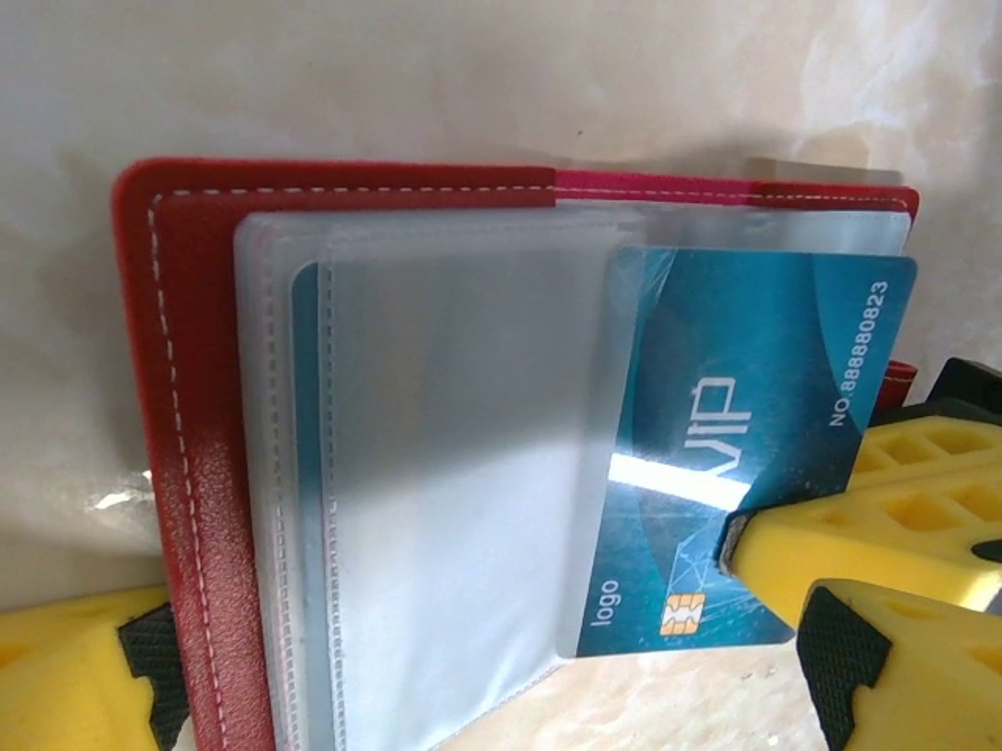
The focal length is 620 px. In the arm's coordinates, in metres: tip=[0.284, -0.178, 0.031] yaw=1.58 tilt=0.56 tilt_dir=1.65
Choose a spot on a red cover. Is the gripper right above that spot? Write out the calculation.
Red cover: at (179, 210)
Spot straight below the gripper: (472, 577)
Offset right in the image ≈ -0.031 m
Offset up in the image ≈ 0.059 m
Image right, in the arm's axes = (cos(yaw), sin(yaw)) = (cos(1.58), sin(1.58)) = (-0.009, 1.000)
Image up, in the arm's axes = (-sin(yaw), cos(yaw)) = (-1.000, -0.009)
Move = offset right × image right + offset up × image up = -0.031 × (-0.009, 1.000) + 0.059 × (-1.000, -0.009) = (-0.059, -0.032) m
Target = tip + move = (0.284, -0.178) + (-0.059, -0.032) = (0.225, -0.210) m
Length of the move = √((-0.059)² + (-0.032)²) = 0.067 m
Lined up (within 0.02 m)? 0.067 ≥ 0.02, so no
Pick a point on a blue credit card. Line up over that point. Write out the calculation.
Blue credit card: at (760, 359)
Spot straight below the gripper: (472, 577)
Offset right in the image ≈ 0.050 m
Offset up in the image ≈ 0.032 m
Image right, in the arm's axes = (cos(yaw), sin(yaw)) = (cos(1.58), sin(1.58)) = (-0.009, 1.000)
Image up, in the arm's axes = (-sin(yaw), cos(yaw)) = (-1.000, -0.009)
Move = offset right × image right + offset up × image up = 0.050 × (-0.009, 1.000) + 0.032 × (-1.000, -0.009) = (-0.032, 0.050) m
Target = tip + move = (0.284, -0.178) + (-0.032, 0.050) = (0.252, -0.128) m
Length of the move = √((-0.032)² + 0.050²) = 0.059 m
Lined up already (within 0.02 m)? 0.059 ≥ 0.02, so no
